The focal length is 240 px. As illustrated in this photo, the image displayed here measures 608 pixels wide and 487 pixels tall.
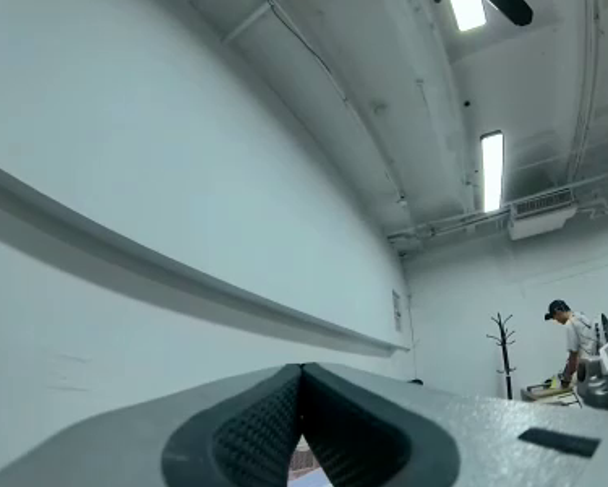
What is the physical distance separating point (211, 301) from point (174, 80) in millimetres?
1126

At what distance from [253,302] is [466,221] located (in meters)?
3.52

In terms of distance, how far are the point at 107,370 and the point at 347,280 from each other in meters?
1.81

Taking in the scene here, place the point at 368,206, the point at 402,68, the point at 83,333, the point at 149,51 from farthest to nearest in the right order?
the point at 368,206, the point at 402,68, the point at 149,51, the point at 83,333

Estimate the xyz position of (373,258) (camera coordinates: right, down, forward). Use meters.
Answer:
(0.836, 0.185, 2.874)

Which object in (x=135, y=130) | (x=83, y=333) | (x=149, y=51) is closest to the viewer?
(x=83, y=333)

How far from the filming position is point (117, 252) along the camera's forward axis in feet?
2.58

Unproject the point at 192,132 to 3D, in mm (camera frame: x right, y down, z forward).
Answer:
(-538, -540, 1060)

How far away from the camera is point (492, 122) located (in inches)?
85.58

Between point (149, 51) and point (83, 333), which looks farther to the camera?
point (149, 51)

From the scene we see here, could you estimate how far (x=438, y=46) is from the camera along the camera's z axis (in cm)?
144.0

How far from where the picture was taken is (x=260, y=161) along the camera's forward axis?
1462 millimetres

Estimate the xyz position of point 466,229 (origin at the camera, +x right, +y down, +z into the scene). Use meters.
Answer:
(2.702, -0.231, 3.672)

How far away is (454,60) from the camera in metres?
1.71

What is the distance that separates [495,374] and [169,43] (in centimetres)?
487.1

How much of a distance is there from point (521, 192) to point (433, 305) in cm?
226.4

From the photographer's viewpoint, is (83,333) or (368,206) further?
(368,206)

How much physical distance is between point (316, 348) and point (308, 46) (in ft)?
7.01

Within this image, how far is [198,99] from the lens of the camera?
1.13 metres

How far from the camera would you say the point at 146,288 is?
853 millimetres

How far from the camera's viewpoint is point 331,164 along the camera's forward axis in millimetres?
2492

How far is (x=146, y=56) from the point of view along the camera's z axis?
0.89m

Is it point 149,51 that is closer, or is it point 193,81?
point 149,51
